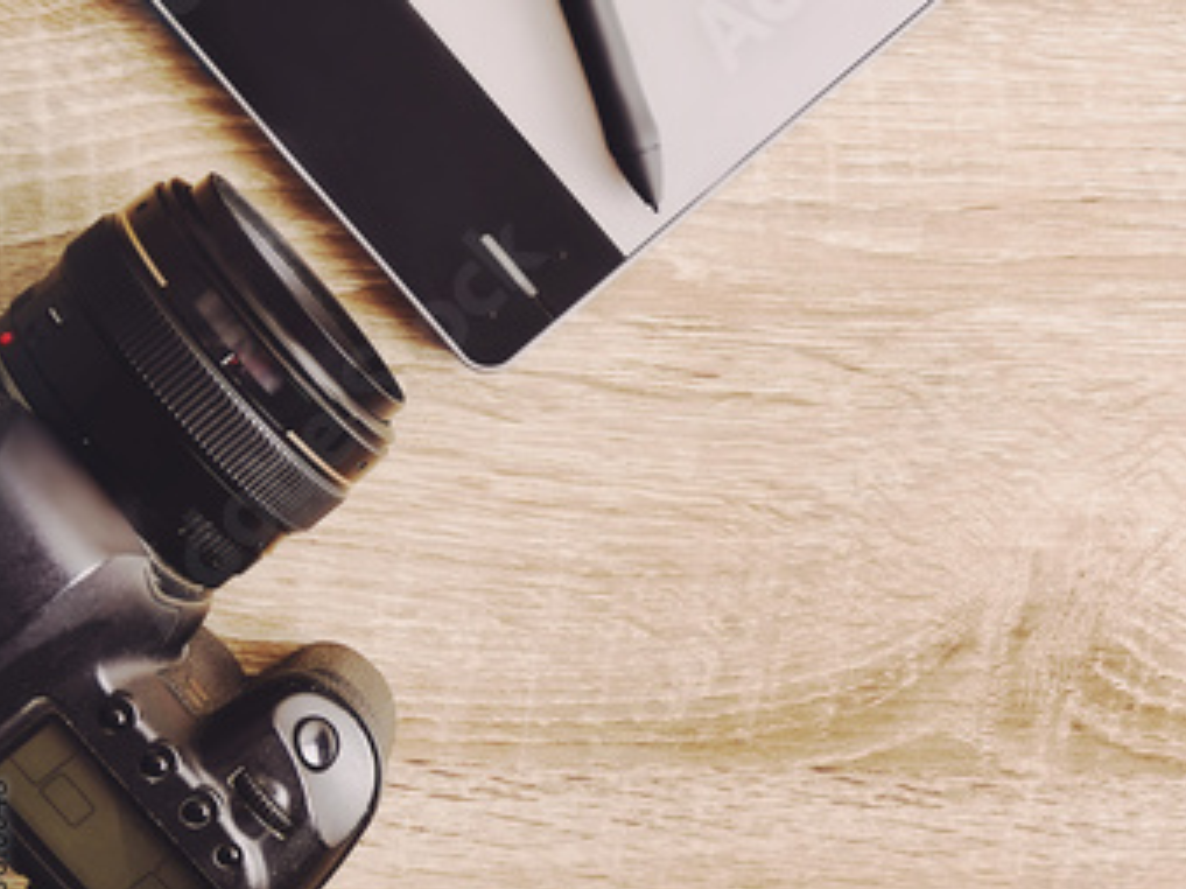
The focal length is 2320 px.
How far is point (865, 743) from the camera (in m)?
0.546
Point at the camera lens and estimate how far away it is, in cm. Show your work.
Pixel: (201, 376)
Endpoints: (75, 243), (327, 512)
Apparent span = sqrt((327 - 75)**2 + (512 - 243)**2) = 369 px
Physical span ~ 7.3 cm
Depth = focal length * physical span / apparent span = 2320 * 7.3 / 369 = 45.9 cm
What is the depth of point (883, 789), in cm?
54.7
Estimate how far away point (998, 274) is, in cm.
54.1
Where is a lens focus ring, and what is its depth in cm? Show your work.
Pixel: (197, 393)
Endpoints: (71, 246), (313, 523)
Apparent span = sqrt((313 - 71)**2 + (523 - 246)**2) = 368 px
Physical span ~ 7.3 cm
Depth = focal length * physical span / apparent span = 2320 * 7.3 / 368 = 46.0 cm
